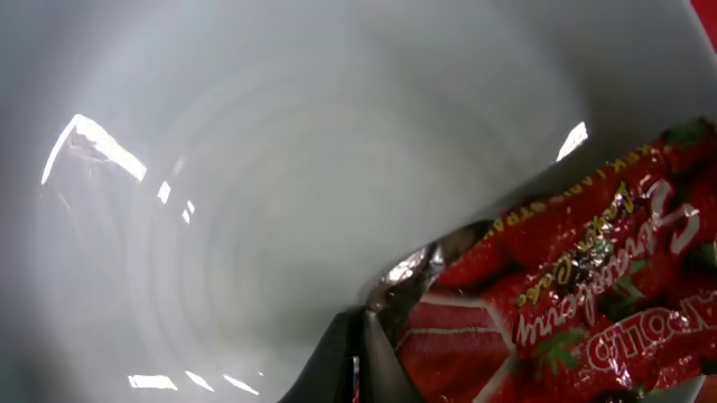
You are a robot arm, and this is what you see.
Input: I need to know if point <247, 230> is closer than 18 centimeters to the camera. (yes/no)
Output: Yes
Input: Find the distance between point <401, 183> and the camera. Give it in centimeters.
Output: 9.1 centimeters
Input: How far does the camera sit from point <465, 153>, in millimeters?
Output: 91 millimeters
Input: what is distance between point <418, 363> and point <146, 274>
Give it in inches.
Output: 2.8 inches
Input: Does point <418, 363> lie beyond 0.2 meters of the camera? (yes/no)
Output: No
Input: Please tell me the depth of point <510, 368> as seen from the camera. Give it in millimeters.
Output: 81 millimeters
